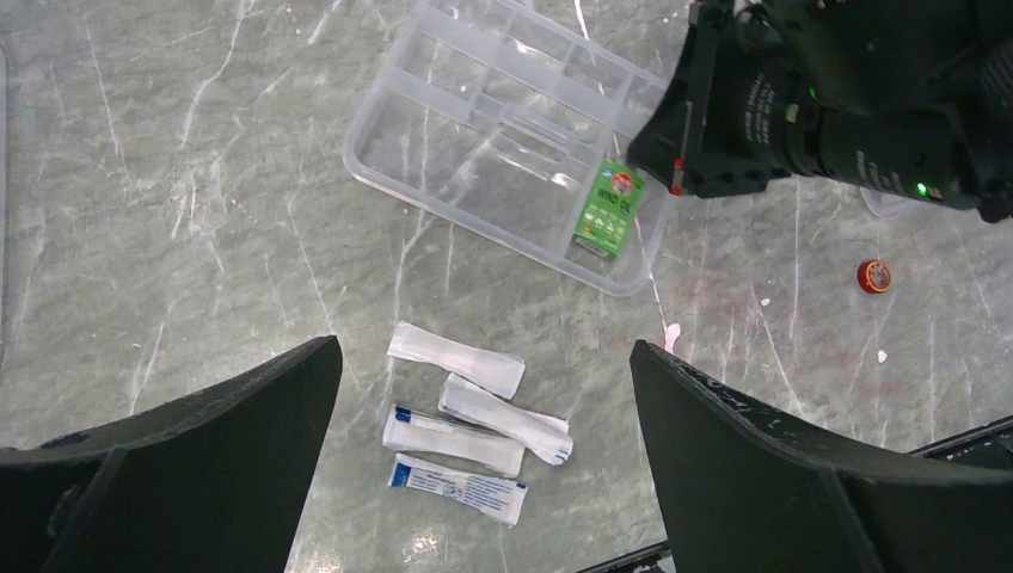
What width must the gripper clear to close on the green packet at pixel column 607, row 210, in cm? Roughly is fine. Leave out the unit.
3
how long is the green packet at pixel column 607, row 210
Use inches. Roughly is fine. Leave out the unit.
3
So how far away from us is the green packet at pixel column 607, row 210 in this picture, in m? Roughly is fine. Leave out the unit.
0.35
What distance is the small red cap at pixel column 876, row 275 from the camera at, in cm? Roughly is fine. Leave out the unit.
39
